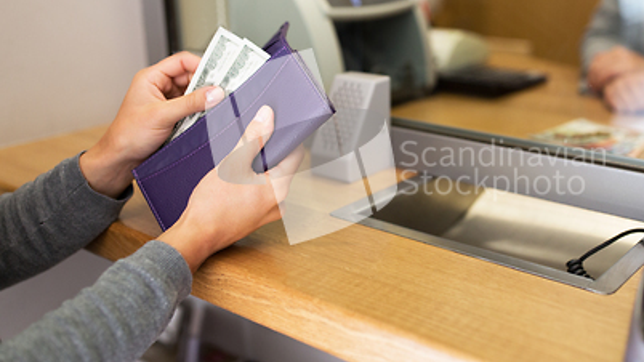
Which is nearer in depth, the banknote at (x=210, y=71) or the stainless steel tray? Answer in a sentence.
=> Of the banknote at (x=210, y=71) and the stainless steel tray, the one in front from the camera's view is the banknote.
